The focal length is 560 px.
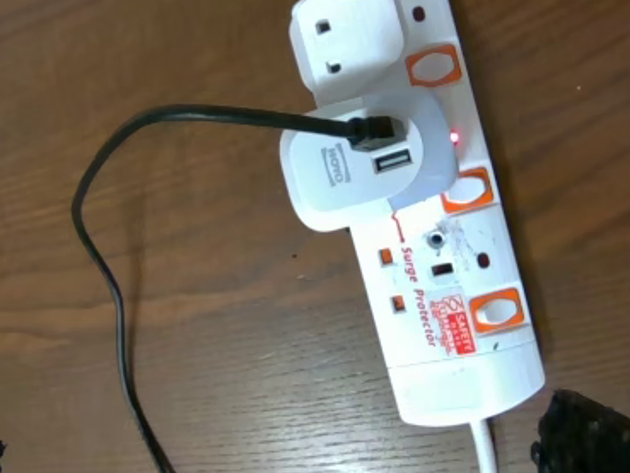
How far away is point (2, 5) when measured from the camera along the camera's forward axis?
321mm

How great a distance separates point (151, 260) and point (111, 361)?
7.1 cm

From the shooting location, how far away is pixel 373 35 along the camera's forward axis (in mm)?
245

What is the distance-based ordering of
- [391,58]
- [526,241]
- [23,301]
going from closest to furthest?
[391,58]
[526,241]
[23,301]

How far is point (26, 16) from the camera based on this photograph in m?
0.318

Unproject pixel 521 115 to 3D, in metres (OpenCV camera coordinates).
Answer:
(0.091, -0.054, 0.263)

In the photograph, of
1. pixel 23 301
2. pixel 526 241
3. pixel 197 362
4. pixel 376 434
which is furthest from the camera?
pixel 23 301

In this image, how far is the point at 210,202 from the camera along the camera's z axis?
302mm

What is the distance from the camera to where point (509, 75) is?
0.263 m

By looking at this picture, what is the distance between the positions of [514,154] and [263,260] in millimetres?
131

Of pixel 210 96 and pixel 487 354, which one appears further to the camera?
pixel 210 96

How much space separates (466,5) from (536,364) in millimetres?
164

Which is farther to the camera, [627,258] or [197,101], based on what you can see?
[197,101]

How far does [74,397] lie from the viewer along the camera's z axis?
1.112 feet

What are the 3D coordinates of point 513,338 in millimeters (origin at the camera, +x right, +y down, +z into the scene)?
(85, 45, 253)

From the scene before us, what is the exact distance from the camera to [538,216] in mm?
265

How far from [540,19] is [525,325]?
133 mm

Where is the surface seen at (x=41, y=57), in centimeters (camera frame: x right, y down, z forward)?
(-16.5, -10.9, 31.8)

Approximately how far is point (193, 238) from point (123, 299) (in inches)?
2.43

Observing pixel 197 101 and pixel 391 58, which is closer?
pixel 391 58

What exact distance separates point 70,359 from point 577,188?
11.74 inches

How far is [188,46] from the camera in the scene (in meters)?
0.296

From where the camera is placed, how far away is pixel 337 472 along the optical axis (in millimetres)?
301
